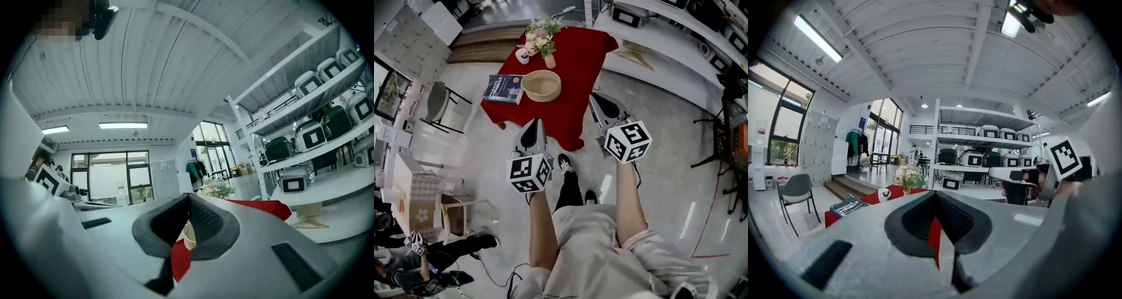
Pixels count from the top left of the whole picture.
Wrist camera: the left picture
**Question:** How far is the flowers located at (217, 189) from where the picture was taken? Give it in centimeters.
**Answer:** 45.4 cm, roughly.

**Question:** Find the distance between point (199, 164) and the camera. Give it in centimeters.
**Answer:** Around 403.7 cm.

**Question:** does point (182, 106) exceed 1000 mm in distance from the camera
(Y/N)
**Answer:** Y

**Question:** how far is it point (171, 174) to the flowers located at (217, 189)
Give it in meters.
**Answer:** 3.011 m or so.

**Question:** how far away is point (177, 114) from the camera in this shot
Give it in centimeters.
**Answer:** 233.9 cm.

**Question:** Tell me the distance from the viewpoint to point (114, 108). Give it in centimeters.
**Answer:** 157.3 cm from the camera.

